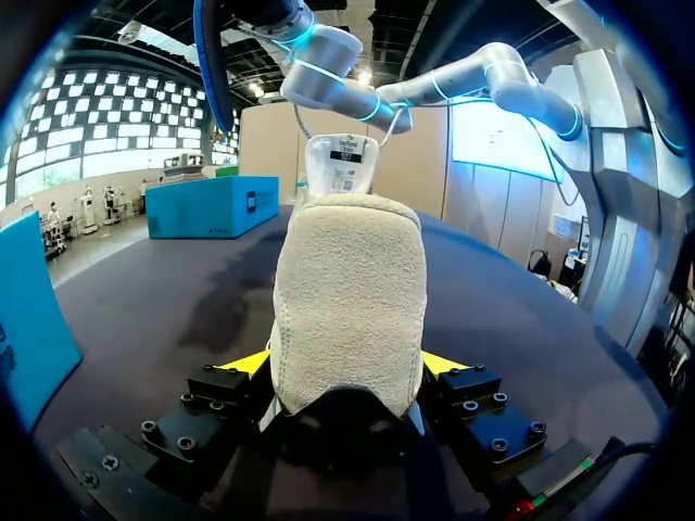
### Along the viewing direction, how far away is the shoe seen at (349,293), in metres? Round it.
Approximately 0.08 metres

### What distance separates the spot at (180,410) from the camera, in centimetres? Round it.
Approximately 5 centimetres

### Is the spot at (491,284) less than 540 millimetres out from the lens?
Yes

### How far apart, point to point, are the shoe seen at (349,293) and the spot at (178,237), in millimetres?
Approximately 581 millimetres

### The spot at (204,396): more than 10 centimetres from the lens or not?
No

